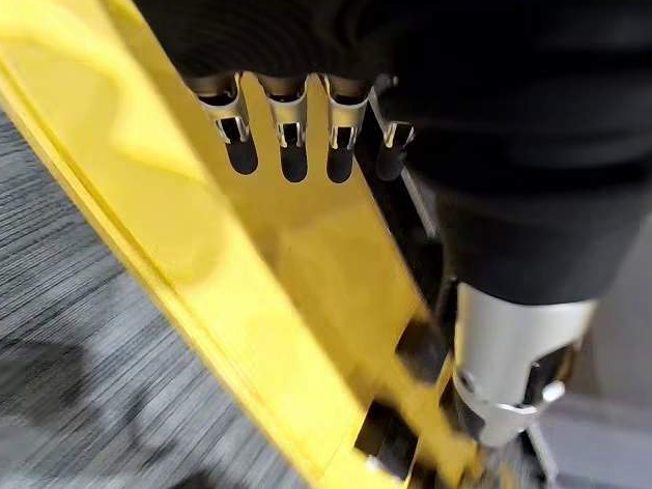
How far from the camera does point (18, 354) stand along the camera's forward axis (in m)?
0.432

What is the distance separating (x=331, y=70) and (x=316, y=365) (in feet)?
1.596

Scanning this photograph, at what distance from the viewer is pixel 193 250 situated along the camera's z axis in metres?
0.405

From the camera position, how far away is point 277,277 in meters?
0.469

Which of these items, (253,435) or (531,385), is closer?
(531,385)

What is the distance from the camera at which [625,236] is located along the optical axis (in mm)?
58

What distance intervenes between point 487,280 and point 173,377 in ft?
2.003

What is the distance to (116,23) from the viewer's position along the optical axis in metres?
0.382

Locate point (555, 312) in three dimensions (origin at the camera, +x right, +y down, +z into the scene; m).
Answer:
(0.054, 0.016, 0.072)

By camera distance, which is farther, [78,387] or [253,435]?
[253,435]

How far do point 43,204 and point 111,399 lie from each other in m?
0.313

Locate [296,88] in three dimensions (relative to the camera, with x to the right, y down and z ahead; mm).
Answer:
(-11, -61, 125)

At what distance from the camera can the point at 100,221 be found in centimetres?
35.6

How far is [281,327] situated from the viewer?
468 mm

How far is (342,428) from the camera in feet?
1.696

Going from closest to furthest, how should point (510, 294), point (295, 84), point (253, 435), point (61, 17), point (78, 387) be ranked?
1. point (510, 294)
2. point (295, 84)
3. point (61, 17)
4. point (78, 387)
5. point (253, 435)

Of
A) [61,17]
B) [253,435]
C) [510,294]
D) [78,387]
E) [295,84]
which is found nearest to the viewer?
[510,294]

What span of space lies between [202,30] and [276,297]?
0.429m

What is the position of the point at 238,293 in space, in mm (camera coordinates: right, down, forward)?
(-120, 68, 435)

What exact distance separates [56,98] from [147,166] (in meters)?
0.101

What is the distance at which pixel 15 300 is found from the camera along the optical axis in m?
0.440

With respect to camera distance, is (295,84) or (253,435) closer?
(295,84)

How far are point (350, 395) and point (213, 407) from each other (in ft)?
0.865
